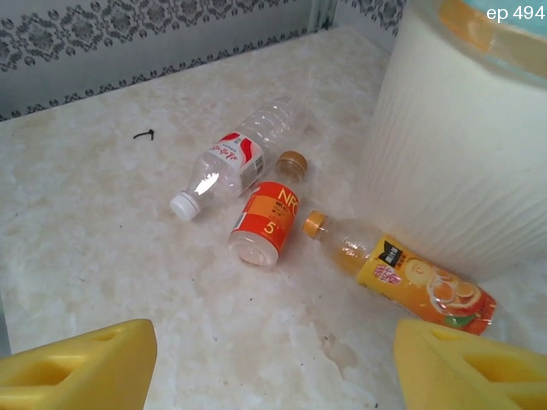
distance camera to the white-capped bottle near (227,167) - 39.5 cm.
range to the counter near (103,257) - 38.4 cm.
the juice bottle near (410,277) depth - 33.3 cm.
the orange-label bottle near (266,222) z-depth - 35.2 cm.
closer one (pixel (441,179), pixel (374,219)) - Pixel (441,179).
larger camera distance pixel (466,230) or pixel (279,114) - Pixel (279,114).
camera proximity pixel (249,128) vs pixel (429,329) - Pixel (429,329).
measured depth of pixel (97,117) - 51.1 cm.
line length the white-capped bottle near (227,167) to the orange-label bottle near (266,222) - 8.8 cm.
